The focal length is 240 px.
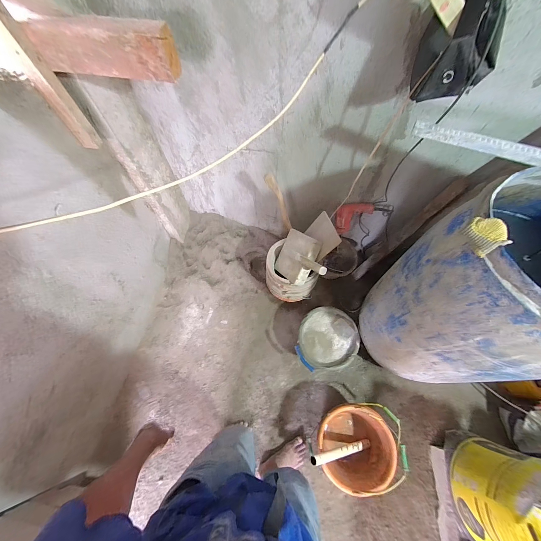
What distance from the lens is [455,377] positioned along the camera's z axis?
778 millimetres

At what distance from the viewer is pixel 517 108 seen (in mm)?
702

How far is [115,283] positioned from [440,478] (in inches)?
63.86

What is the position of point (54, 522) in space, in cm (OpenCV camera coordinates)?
(-22.0, 25.7, 24.9)

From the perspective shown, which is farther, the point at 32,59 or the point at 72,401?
the point at 72,401

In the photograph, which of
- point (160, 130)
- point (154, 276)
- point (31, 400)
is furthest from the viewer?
point (154, 276)

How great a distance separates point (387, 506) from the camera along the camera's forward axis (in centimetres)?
104.9

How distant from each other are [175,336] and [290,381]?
2.182 feet

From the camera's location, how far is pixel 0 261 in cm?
63.1

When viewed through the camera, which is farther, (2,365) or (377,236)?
(377,236)

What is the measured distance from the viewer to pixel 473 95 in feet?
2.31

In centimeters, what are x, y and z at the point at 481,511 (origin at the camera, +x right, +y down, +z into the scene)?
(67.0, 76.5, 77.5)

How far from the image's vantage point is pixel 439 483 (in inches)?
41.14

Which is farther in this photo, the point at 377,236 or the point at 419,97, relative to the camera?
the point at 377,236

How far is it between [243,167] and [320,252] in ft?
1.69

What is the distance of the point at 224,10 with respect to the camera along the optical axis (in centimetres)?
64.5

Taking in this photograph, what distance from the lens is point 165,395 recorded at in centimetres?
123.0

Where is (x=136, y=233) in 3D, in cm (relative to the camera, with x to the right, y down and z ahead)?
(-61.6, -17.0, 112.0)

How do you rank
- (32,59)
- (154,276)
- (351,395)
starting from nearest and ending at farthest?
1. (32,59)
2. (351,395)
3. (154,276)

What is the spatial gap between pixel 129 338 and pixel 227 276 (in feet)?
1.91

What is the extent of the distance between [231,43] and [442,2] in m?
0.52

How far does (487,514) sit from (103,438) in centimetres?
148.4

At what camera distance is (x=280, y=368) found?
1.28 metres
